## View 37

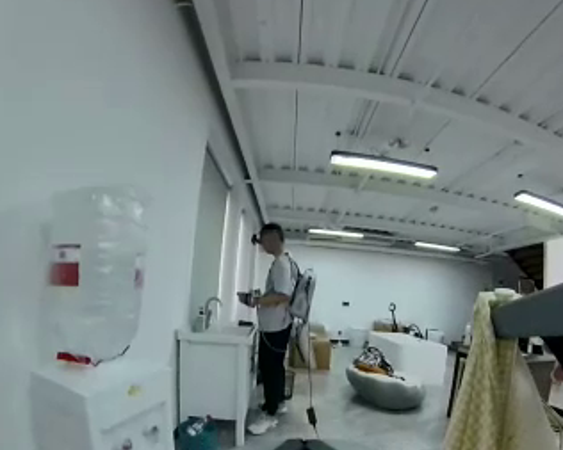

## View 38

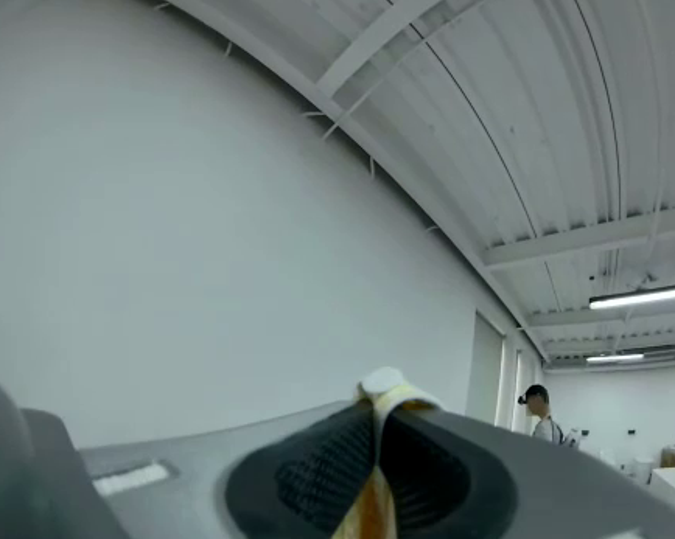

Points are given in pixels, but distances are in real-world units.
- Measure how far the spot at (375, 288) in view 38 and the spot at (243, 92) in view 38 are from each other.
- 1.25 m
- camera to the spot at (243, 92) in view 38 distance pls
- 1.04 m
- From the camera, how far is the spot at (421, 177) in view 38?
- 1.50 m
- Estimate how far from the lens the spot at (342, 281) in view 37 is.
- 4.83 m
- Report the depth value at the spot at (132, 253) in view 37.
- 0.68 m
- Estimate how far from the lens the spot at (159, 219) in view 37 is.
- 1.51 m
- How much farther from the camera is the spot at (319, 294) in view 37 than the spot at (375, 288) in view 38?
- 3.56 m
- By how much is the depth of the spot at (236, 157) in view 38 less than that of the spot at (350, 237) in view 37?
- 4.02 m
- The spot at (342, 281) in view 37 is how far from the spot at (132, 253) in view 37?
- 4.53 m
